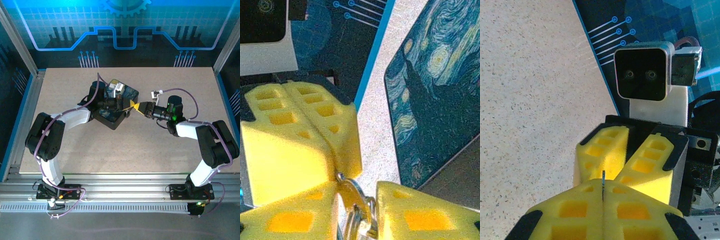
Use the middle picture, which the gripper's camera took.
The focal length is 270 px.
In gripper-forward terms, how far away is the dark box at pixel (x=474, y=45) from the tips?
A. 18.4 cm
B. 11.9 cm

B

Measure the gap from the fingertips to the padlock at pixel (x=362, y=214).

0.9 cm

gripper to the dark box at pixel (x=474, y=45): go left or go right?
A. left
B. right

B

